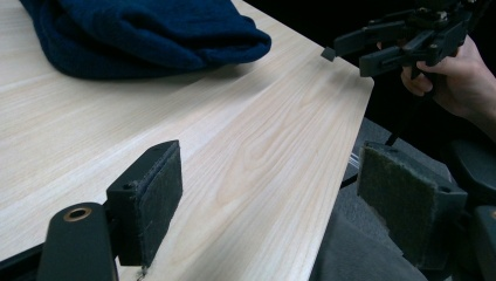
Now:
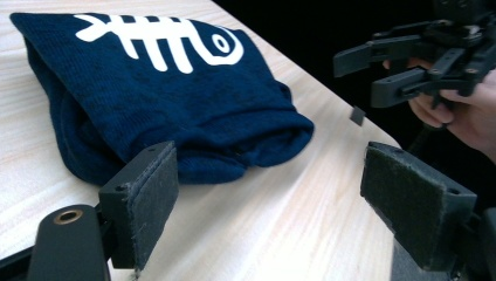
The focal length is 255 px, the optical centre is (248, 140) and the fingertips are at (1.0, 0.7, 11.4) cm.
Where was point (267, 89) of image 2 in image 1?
[225, 10]
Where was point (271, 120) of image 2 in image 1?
[225, 25]
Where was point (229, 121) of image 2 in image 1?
[186, 23]
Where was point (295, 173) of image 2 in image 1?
[260, 87]
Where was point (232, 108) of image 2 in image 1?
[190, 18]
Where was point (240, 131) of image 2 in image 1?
[195, 29]
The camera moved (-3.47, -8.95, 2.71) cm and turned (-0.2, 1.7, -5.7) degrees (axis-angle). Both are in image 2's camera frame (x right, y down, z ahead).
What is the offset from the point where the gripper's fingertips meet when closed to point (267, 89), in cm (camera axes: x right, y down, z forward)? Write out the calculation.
In image 1: (225, 10)
Lens distortion: small
With the camera's turn undone = (225, 10) rotated by (0.2, -1.7, 5.7) degrees = (230, 7)
Parallax in y = 7 - 89 = -82 px
Pixels from centre = 7 - 140 = -133 px
Depth = (focal length · move down - pixels from centre · move ahead) / parallax = (255 · (-8.95) - (-133) · 2.71) / (-82) = (-2282.25 - (-360.43)) / (-82) = -1921.82 / (-82) = 23.4 cm
Right of the camera = (x - centre x) · depth / focal length = (267 - 248) · 23.4 / 255 = 1.7 cm
Down from the camera = (y - centre y) · depth / focal length = (89 - 140) · 23.4 / 255 = -4.7 cm
From the fingertips = (right, down, depth) - fingertips = (1.7, -4.7, 23.4) - (1.0, 0.7, 11.4) = (0.7, -5.4, 12.0) cm
Would the fingertips close on that exact spot? no
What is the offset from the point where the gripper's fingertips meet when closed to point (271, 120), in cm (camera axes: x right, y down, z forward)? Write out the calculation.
In image 1: (225, 25)
Lens distortion: small
With the camera's turn undone = (225, 25) rotated by (0.2, -1.7, 5.7) degrees = (229, 22)
Parallax in y = 22 - 120 = -98 px
Pixels from centre = 22 - 140 = -118 px
Depth = (focal length · move down - pixels from centre · move ahead) / parallax = (255 · (-8.95) - (-118) · 2.71) / (-98) = (-2282.25 - (-319.78)) / (-98) = -1962.47 / (-98) = 20.0 cm
Right of the camera = (x - centre x) · depth / focal length = (271 - 248) · 20.0 / 255 = 1.8 cm
Down from the camera = (y - centre y) · depth / focal length = (120 - 140) · 20.0 / 255 = -1.6 cm
From the fingertips = (right, down, depth) - fingertips = (1.8, -1.6, 20.0) - (1.0, 0.7, 11.4) = (0.8, -2.3, 8.6) cm
Would the fingertips close on that exact spot? no
